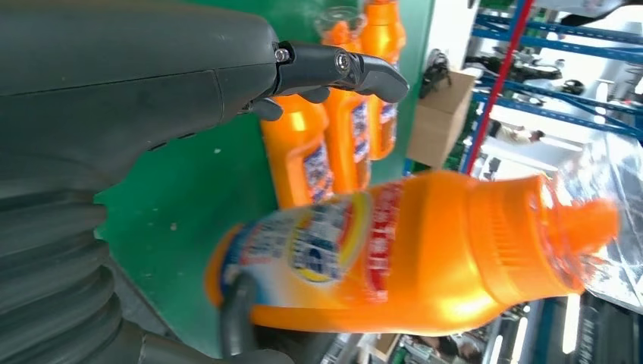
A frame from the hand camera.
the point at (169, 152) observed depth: 298 millimeters
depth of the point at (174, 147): 300 millimeters
